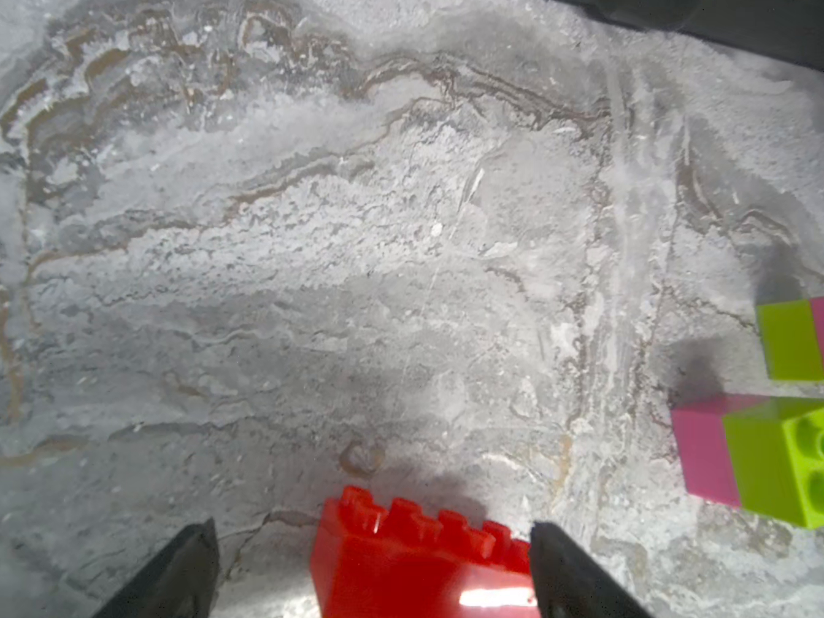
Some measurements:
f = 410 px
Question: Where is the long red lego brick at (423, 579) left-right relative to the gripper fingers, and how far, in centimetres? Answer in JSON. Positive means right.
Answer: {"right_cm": 1.2}

